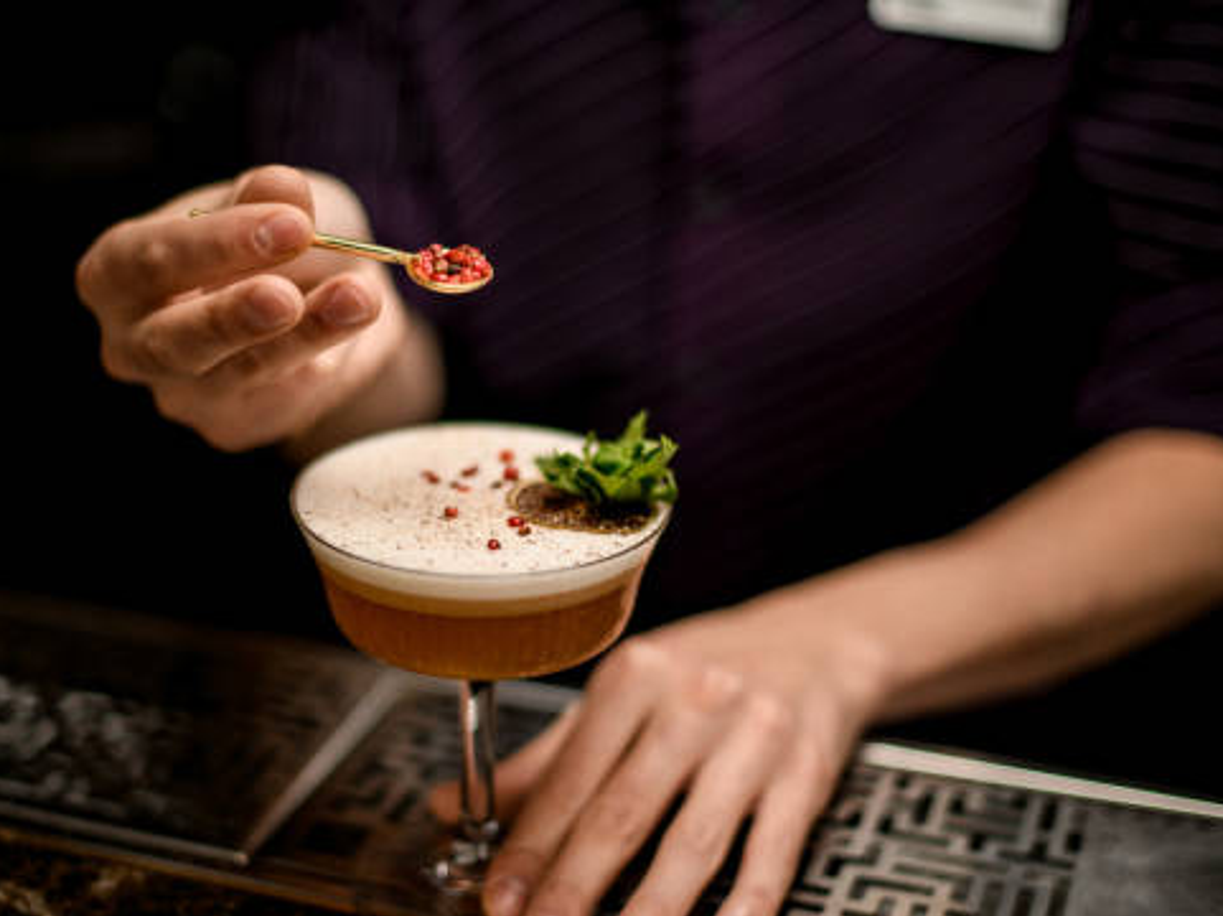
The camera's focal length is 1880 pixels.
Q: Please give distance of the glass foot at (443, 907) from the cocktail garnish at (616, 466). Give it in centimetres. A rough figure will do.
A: 13
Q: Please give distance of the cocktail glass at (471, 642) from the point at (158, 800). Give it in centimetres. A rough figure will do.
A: 13
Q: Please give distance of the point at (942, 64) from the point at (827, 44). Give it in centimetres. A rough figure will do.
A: 4
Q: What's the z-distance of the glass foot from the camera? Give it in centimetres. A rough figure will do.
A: 51
